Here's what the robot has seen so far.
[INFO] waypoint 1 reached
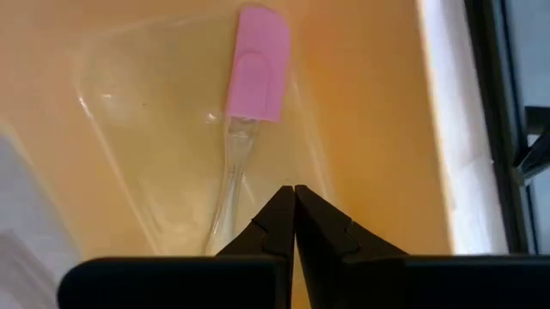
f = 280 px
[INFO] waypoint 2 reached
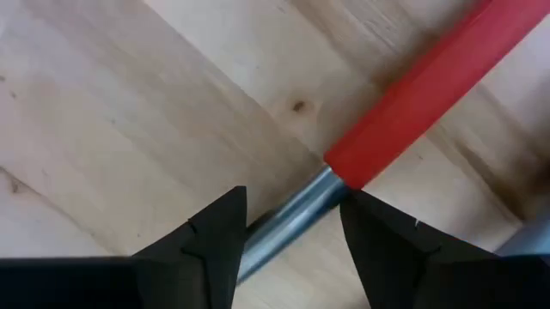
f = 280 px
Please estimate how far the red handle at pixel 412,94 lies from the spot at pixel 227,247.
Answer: approx. 72 mm
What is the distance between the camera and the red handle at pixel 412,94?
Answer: approx. 86 mm
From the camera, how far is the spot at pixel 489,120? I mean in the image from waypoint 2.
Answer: approx. 98 mm
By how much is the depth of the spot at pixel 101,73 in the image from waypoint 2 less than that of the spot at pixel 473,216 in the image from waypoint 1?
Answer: 149 mm
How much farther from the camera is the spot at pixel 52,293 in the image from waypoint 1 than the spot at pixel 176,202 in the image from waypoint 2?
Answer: 28 mm
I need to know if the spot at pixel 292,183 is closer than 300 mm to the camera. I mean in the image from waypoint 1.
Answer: yes
